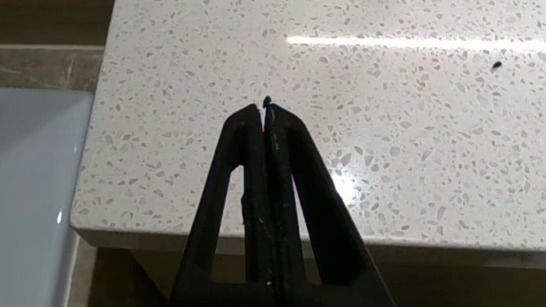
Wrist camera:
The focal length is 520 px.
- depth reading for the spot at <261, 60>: 31.5 cm
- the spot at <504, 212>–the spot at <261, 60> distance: 15.5 cm
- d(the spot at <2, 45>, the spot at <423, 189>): 54.0 cm
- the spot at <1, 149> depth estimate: 52.9 cm
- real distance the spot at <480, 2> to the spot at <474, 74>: 5.6 cm
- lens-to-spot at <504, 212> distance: 27.7 cm
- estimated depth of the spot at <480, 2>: 33.8 cm
